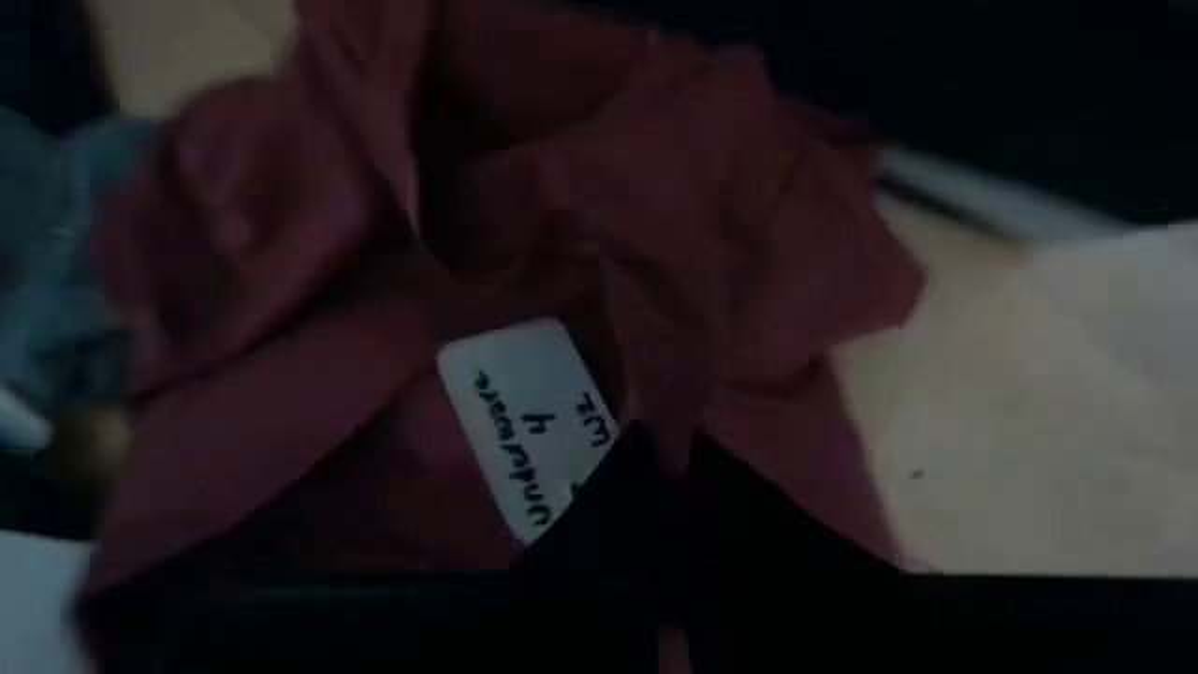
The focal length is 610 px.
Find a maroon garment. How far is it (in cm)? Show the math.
Position in the image: (500, 161)
Edge pixels: (113, 299), (911, 263)
Span in the image = sqrt((911 - 113)**2 + (299 - 263)**2) = 799 px
Actual span ~ 18.7 cm
Distance from the camera = focal length * actual span / span in the image = 610 * 18.7 / 799 = 14.3 cm
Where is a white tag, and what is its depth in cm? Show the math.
Position in the image: (530, 409)
Edge pixels: (473, 452), (595, 390)
Span in the image = sqrt((595 - 473)**2 + (452 - 390)**2) = 137 px
Actual span ~ 3.0 cm
Distance from the camera = focal length * actual span / span in the image = 610 * 3.0 / 137 = 13.4 cm
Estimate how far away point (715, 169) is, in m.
0.13
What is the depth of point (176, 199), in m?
0.15
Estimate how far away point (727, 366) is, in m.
0.12
